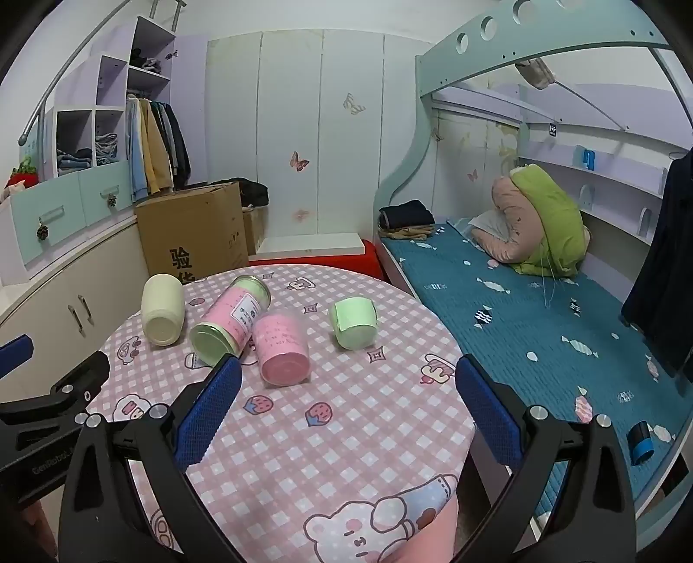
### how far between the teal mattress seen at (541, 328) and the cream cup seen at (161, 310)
107.4 cm

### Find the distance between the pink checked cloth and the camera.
22.9 cm

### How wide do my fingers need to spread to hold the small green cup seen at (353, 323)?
5.6 cm

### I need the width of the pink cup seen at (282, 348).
5.6 cm

